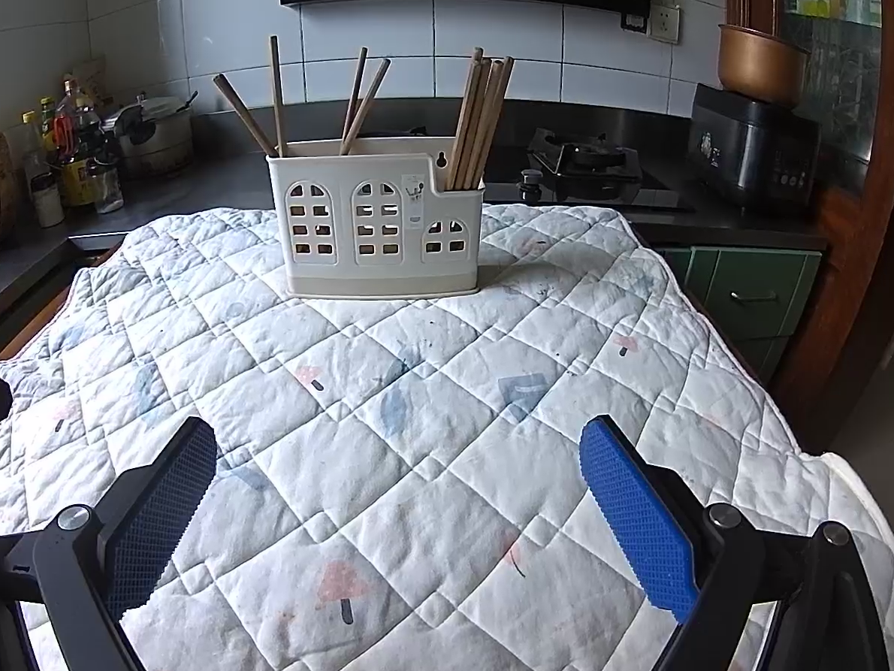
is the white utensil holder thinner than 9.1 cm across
no
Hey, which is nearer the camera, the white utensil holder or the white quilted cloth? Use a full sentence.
The nearer to the camera, of the white utensil holder and the white quilted cloth, is the white quilted cloth.
